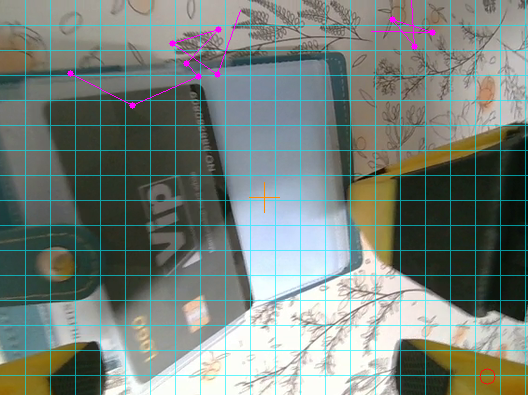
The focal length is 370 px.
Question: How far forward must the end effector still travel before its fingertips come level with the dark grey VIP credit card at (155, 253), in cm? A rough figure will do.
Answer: 3 centimeters

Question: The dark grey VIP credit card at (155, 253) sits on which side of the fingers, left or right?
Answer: left

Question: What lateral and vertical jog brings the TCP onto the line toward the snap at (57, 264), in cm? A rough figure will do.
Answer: left by 5 centimeters, up by 2 centimeters

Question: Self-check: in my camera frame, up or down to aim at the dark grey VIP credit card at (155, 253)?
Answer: up

